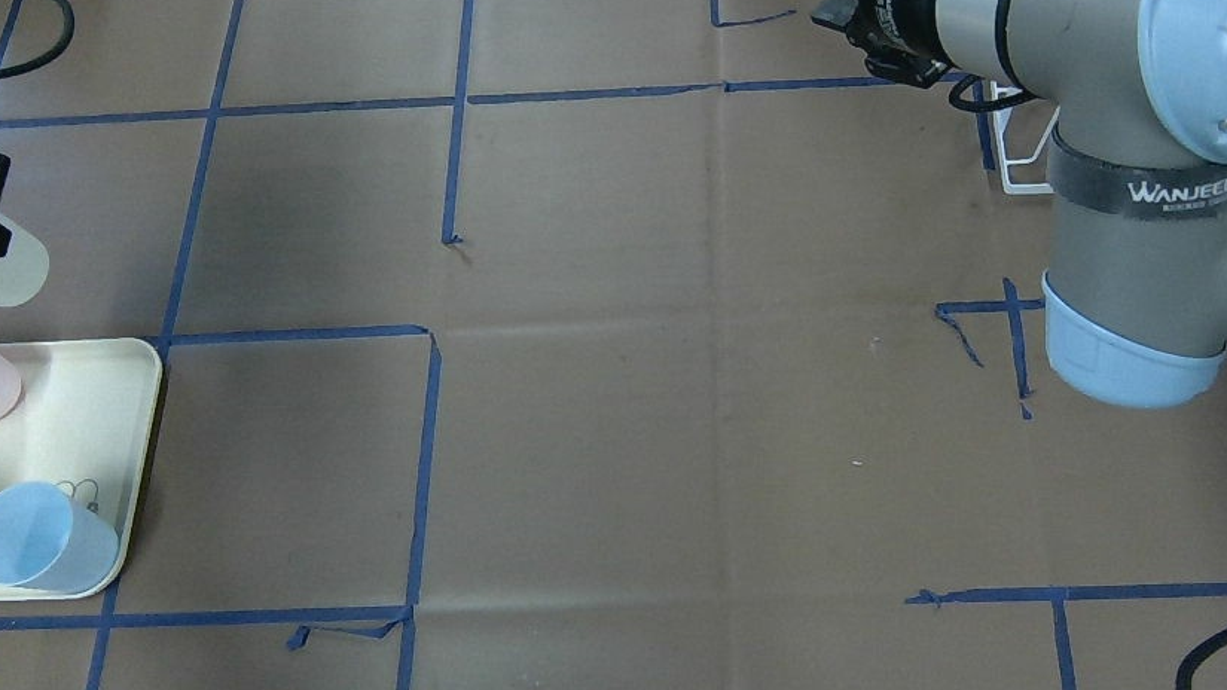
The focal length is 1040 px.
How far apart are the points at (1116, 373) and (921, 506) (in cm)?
38.3
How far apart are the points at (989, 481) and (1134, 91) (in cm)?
49.0
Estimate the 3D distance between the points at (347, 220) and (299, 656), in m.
0.382
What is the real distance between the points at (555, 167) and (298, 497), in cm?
36.3
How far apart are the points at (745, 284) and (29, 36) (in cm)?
78.4
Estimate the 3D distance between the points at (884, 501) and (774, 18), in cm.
48.6
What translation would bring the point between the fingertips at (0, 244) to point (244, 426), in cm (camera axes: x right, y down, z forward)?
10.8, 13.9, 14.3
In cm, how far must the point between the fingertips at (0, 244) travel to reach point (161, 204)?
24.5
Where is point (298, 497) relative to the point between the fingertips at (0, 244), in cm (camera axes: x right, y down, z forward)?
16.5, 19.4, 11.2
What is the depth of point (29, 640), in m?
0.803
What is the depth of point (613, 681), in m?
0.769
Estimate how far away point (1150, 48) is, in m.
0.361
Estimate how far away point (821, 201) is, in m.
0.924
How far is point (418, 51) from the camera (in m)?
1.026
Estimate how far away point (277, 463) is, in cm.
85.7
